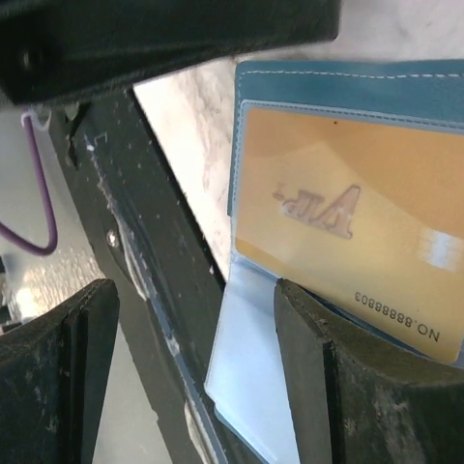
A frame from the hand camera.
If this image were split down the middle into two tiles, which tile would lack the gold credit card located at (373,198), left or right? Left.
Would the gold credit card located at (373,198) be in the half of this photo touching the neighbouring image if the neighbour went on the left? No.
